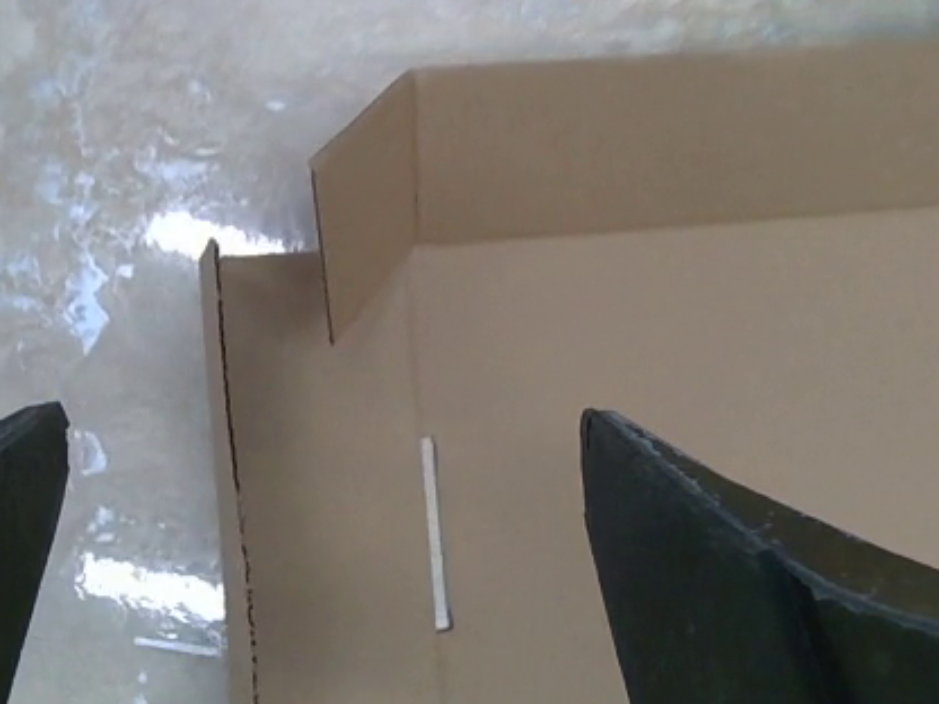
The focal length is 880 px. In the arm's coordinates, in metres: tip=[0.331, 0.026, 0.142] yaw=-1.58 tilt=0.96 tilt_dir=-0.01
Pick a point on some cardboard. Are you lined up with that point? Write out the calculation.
Cardboard: at (797, 258)
Where the gripper would land if lowered straight down: (335, 411)
Gap right in the image ≈ 0.150 m
Gap up in the image ≈ 0.048 m
Image right, in the arm's axes = (cos(yaw), sin(yaw)) = (cos(-1.58), sin(-1.58)) = (-0.009, -1.000)
Image up, in the arm's axes = (-sin(yaw), cos(yaw)) = (1.000, -0.009)
Move = gap right × image right + gap up × image up = 0.150 × (-0.009, -1.000) + 0.048 × (1.000, -0.009) = (0.047, -0.150) m
Target = tip + move = (0.331, 0.026) + (0.047, -0.150) = (0.378, -0.124) m
Distance to move = √(0.047² + (-0.150)²) = 0.157 m
Lined up (within 0.02 m)? 0.157 ≥ 0.02, so no
